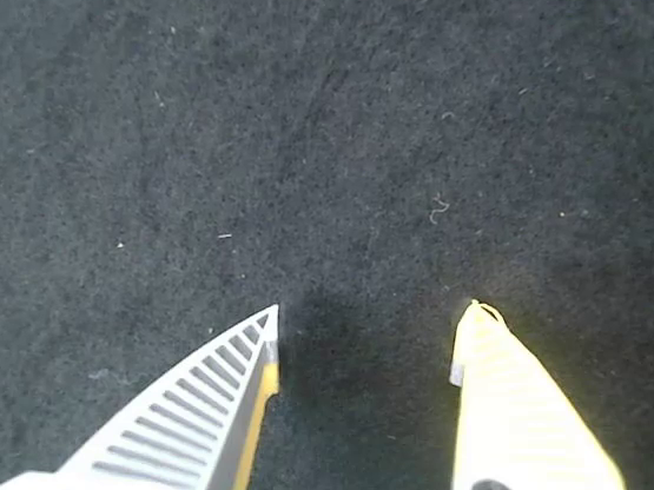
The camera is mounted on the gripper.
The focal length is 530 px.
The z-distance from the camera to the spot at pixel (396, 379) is 0.139 m.
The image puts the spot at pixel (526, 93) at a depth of 0.134 m.
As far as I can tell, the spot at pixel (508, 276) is 0.136 m from the camera.
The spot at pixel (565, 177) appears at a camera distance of 0.134 m.
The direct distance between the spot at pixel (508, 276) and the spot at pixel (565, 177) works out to 0.028 m.
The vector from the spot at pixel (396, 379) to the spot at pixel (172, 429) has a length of 0.068 m.
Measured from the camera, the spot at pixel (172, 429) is 0.087 m away.
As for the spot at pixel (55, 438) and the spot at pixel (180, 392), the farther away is the spot at pixel (55, 438).
